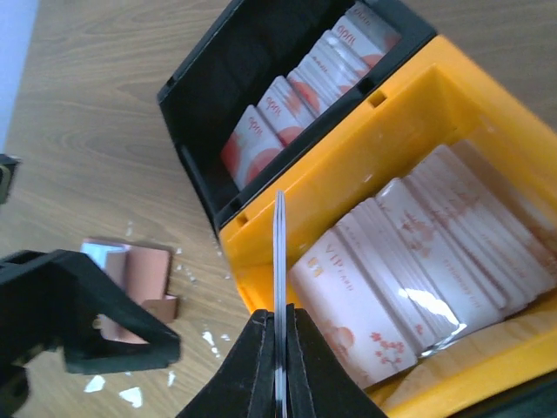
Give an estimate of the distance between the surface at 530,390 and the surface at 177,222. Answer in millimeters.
Around 283 millimeters.
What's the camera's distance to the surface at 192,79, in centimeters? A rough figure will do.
23 centimeters or so.
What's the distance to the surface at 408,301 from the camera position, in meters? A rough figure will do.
I'd say 0.18 meters.
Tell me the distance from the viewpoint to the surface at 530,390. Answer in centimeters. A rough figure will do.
Its depth is about 11 centimeters.
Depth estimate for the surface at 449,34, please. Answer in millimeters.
It's about 212 millimeters away.
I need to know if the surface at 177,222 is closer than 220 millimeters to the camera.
no
